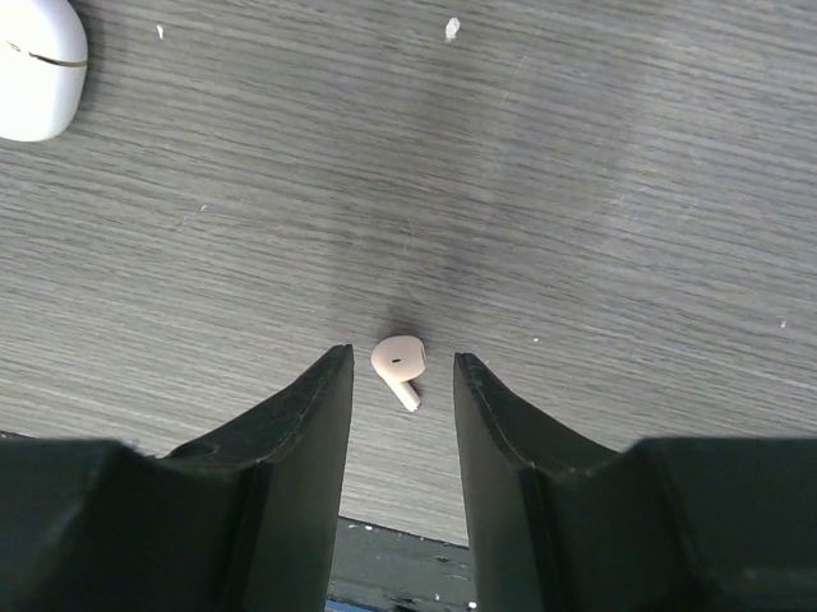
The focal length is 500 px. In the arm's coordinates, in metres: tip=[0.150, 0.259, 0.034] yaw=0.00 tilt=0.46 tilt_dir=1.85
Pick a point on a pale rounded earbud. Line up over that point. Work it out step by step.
Pale rounded earbud: pixel (398, 357)
Where the gripper would land: (410, 333)
Gap right in the picture ≈ -0.003 m
Gap up in the picture ≈ -0.007 m
Picture right, in the arm's axes = (cos(yaw), sin(yaw)) = (cos(0.00), sin(0.00)) = (1.000, 0.000)
Picture up, in the arm's axes = (-sin(yaw), cos(yaw)) = (0.000, 1.000)
Move = gap right × picture right + gap up × picture up = -0.003 × (1.000, 0.000) + (-0.007) × (0.000, 1.000) = (-0.003, -0.007) m
New position = tip + move = (0.150, 0.259) + (-0.003, -0.007) = (0.147, 0.252) m
Length of the move = √((-0.003)² + (-0.007)²) = 0.008 m
Lined up before the move (within 0.02 m)? 0.008 < 0.02, so yes
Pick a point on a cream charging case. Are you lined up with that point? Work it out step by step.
Cream charging case: pixel (44, 43)
Where the gripper would land: (410, 333)
Gap right in the picture ≈ -0.089 m
Gap up in the picture ≈ 0.086 m
Picture right, in the arm's axes = (cos(yaw), sin(yaw)) = (cos(0.00), sin(0.00)) = (1.000, 0.000)
Picture up, in the arm's axes = (-sin(yaw), cos(yaw)) = (0.000, 1.000)
Move = gap right × picture right + gap up × picture up = -0.089 × (1.000, 0.000) + 0.086 × (0.000, 1.000) = (-0.089, 0.086) m
New position = tip + move = (0.150, 0.259) + (-0.089, 0.086) = (0.061, 0.345) m
Length of the move = √((-0.089)² + 0.086²) = 0.124 m
Lined up (within 0.02 m)? 0.124 ≥ 0.02, so no
